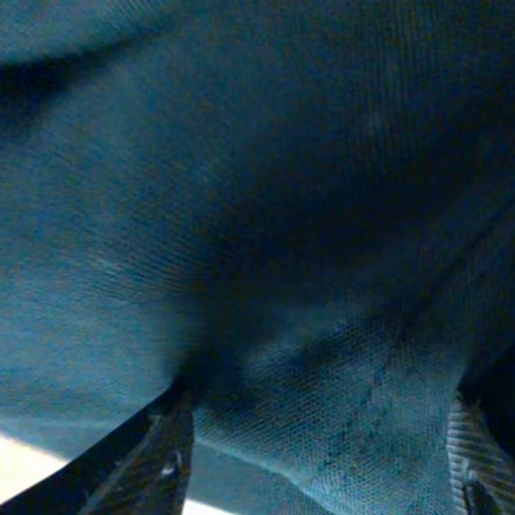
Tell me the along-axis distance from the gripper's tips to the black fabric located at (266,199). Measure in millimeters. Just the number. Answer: 14
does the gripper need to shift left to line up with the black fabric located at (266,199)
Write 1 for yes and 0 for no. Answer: 1
